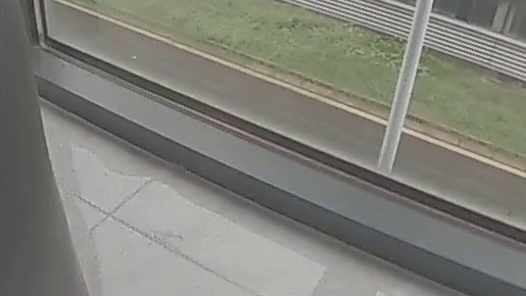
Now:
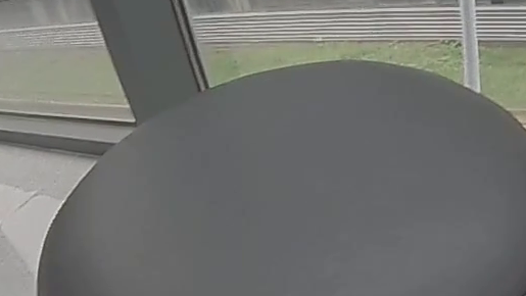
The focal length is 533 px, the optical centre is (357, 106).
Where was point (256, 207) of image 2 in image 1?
out of view
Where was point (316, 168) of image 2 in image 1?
out of view
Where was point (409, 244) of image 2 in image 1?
out of view
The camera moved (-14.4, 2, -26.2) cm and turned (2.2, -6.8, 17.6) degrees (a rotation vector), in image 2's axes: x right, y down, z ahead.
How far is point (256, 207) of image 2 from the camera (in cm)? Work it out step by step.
Same point in image 1: out of view, so can't triangulate
Depth ≈ 28.3 cm
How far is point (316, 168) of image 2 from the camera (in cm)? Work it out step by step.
Same point in image 1: out of view, so can't triangulate
Depth ≈ 30.4 cm
